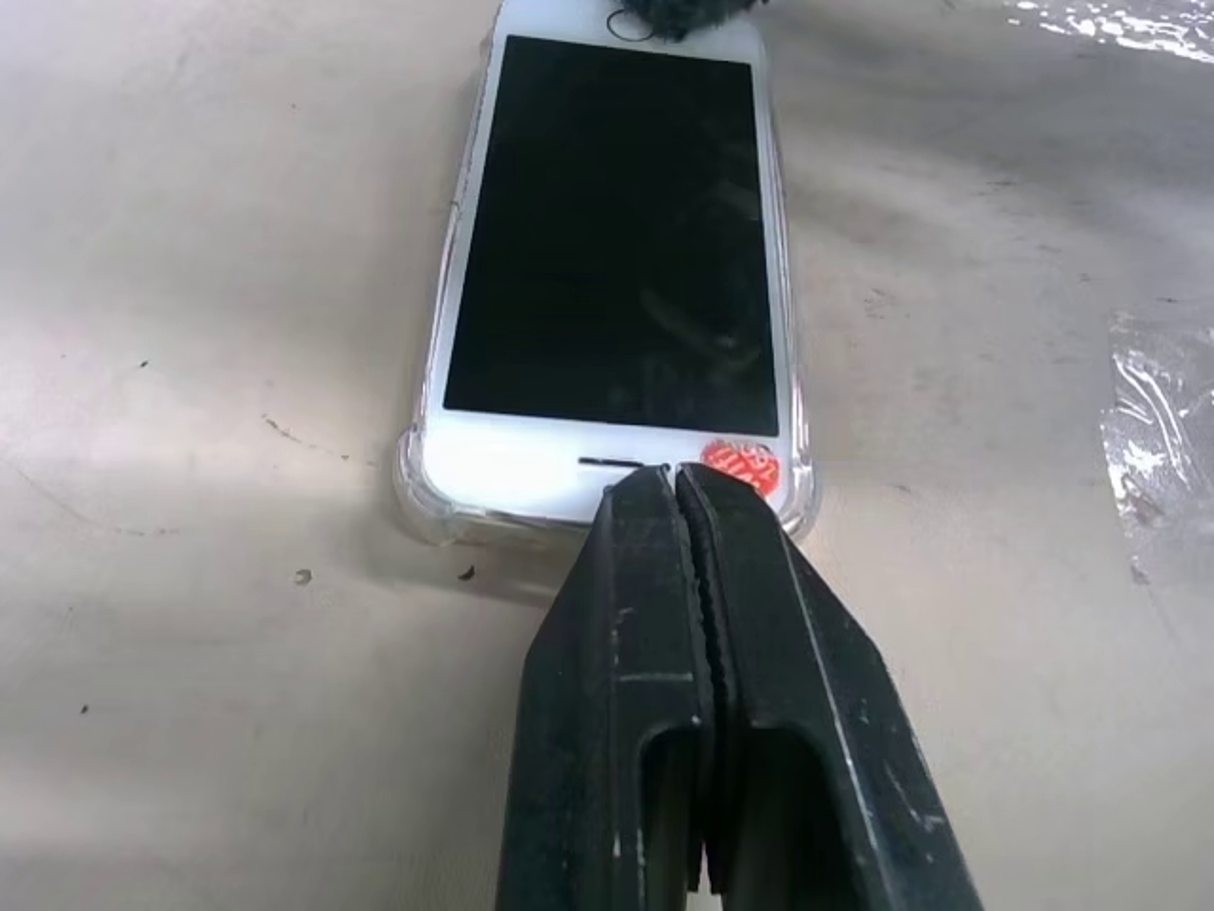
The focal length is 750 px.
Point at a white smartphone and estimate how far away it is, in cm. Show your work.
Position in the image: (613, 331)
Opposite edges: (447, 246), (786, 284)
Span in the image = sqrt((786 - 447)^2 + (284 - 246)^2) = 341 px
Actual span ≈ 5.6 cm
Distance = focal length * actual span / span in the image = 750 * 5.6 / 341 = 12.3 cm
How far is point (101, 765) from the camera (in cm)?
9.3
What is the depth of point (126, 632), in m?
0.100
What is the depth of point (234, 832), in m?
0.091
